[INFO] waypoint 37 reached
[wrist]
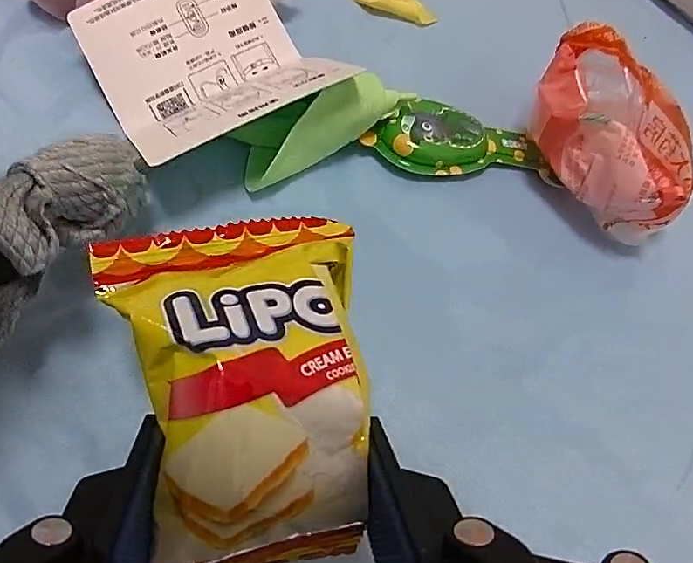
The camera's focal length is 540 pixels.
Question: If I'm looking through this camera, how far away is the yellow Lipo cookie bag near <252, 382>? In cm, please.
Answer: Roughly 9.7 centimeters from the viewpoint.

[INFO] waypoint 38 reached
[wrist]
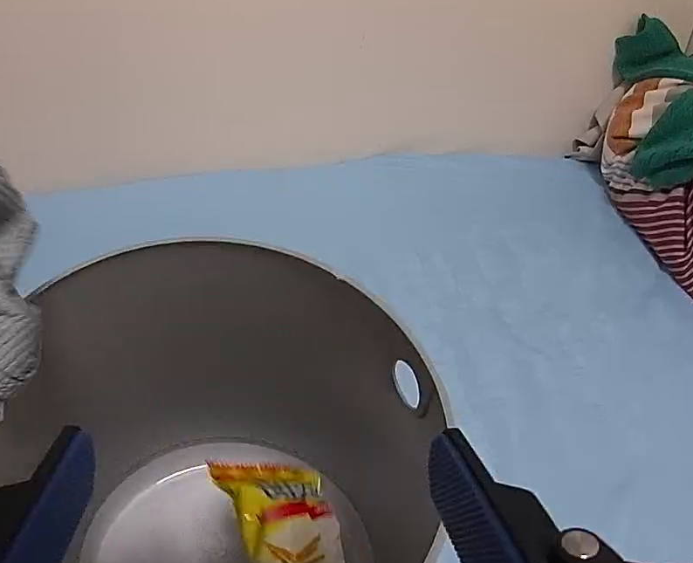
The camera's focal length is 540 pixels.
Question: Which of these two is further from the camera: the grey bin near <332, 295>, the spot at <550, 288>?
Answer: The spot at <550, 288> is further.

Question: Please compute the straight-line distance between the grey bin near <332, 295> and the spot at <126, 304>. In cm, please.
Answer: approx 11.4 centimeters

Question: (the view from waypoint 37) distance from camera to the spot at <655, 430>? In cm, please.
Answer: About 19.5 centimeters.

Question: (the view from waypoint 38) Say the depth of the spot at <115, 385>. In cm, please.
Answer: Approximately 31.6 centimeters.

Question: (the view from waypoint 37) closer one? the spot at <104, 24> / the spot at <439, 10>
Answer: The spot at <104, 24> sits closer.

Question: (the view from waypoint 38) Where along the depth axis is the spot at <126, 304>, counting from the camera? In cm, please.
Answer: Roughly 27.9 centimeters from the viewpoint.

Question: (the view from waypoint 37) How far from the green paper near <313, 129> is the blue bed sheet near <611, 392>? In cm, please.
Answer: It comes to 16.1 centimeters.

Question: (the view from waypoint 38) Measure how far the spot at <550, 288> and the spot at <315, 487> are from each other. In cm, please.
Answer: Somewhere around 44.7 centimeters.

